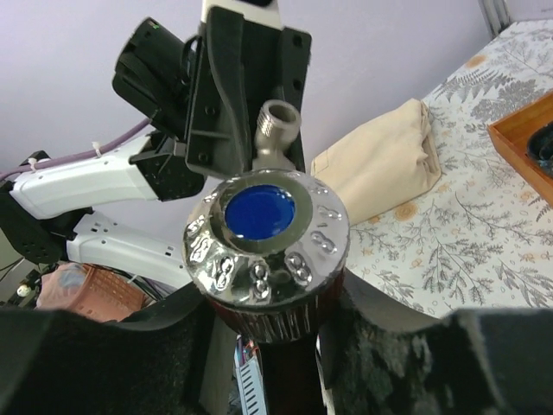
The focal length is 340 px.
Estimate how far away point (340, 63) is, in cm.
72.0
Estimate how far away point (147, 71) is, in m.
0.278
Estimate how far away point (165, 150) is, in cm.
32.9
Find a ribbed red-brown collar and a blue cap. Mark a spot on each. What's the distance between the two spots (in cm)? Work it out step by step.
Ribbed red-brown collar: at (285, 322), depth ≈ 8.2 cm
Blue cap: at (259, 214), depth ≈ 8.7 cm
Offset across the image ≈ 2.7 cm
Depth offset = 8.7 - 8.2 = 0.5 cm
Total distance = sqrt(offset across the image^2 + depth offset^2) = sqrt(2.7^2 + 0.5^2) = 2.7 cm
